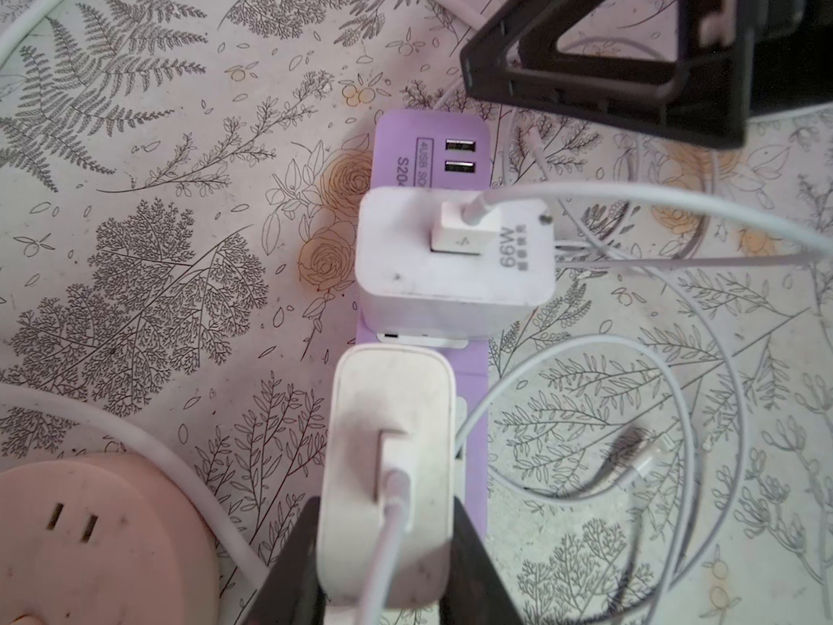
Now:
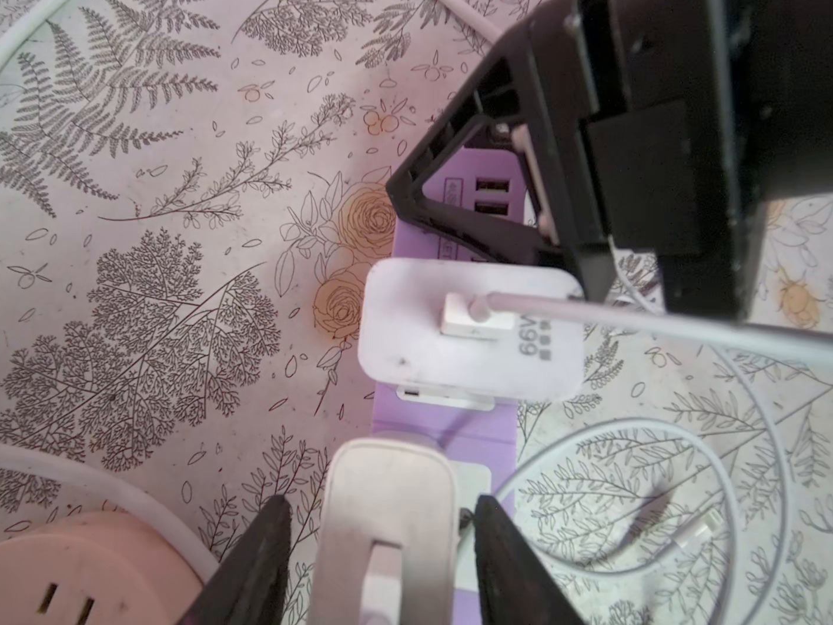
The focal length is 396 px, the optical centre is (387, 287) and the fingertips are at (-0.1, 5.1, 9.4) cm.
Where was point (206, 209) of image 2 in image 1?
[196, 179]
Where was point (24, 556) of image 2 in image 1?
[32, 480]
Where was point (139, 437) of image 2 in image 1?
[138, 385]
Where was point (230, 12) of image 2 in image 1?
[216, 1]
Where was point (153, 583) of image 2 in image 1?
[152, 504]
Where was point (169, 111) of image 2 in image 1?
[161, 93]
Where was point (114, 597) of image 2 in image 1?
[116, 513]
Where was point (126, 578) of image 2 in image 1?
[127, 496]
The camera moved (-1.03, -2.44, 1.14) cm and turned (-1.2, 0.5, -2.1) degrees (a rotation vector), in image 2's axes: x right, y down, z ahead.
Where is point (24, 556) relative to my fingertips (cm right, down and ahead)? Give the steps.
Same point in image 1: (32, 480)
Lens distortion: small
Corrected for the turn = (32, 480) rotated by (1.2, -0.5, 2.1) degrees = (22, 458)
Parallax in y = 458 - 556 = -98 px
Pixels from centre = 458 - 287 = 171 px
Depth = (focal length × move down - pixels from centre × move ahead) / parallax = (396 × (-2.44) - 171 × 1.14) / (-98) = (-966.24 - 194.94) / (-98) = -1161.18 / (-98) = 11.8 cm
Right of the camera ≈ -10.8 cm
Down from the camera ≈ 7.5 cm
From the fingertips = (right, down, depth) - fingertips = (-10.8, 7.5, 11.8) - (-0.1, 5.1, 9.4) = (-10.7, 2.4, 2.4) cm
Between the fingers? no
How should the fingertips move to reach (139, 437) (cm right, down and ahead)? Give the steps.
Same point in image 1: (138, 385)
Lens distortion: small
Corrected for the turn = (138, 385) rotated by (1.2, -0.5, 2.1) degrees = (131, 368)
Parallax in y = 368 - 437 = -69 px
Pixels from centre = 368 - 287 = 81 px
Depth = (focal length × move down - pixels from centre × move ahead) / parallax = (396 × (-2.44) - 81 × 1.14) / (-69) = (-966.24 - 92.34) / (-69) = -1058.58 / (-69) = 15.3 cm
Right of the camera ≈ -9.5 cm
Down from the camera ≈ 5.4 cm
From the fingertips = (right, down, depth) - fingertips = (-9.5, 5.4, 15.3) - (-0.1, 5.1, 9.4) = (-9.4, 0.3, 5.9) cm
Between the fingers? no
